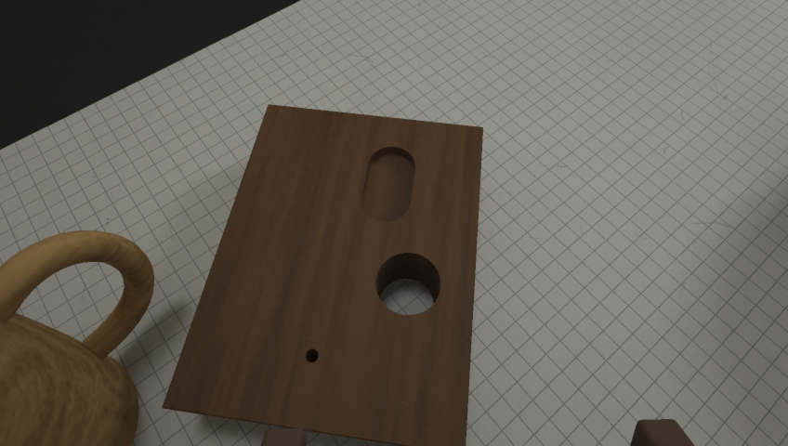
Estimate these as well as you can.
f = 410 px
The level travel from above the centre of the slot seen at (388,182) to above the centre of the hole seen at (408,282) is 1.7 inches.
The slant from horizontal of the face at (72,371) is 85°.
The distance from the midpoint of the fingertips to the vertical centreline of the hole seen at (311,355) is 2.1 inches.
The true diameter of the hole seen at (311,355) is 0.2 inches.
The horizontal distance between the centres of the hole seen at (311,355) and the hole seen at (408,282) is 1.7 inches.
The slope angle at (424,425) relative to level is 0°.
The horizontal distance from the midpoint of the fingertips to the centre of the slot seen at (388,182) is 3.9 inches.
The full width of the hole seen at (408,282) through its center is 1.0 inches.
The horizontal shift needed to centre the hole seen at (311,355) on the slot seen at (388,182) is 2.9 inches.
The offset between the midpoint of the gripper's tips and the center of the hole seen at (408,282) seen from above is 2.1 inches.
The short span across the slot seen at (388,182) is 0.8 inches.
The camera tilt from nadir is 26°.
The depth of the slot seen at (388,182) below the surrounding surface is 0.2 inches.
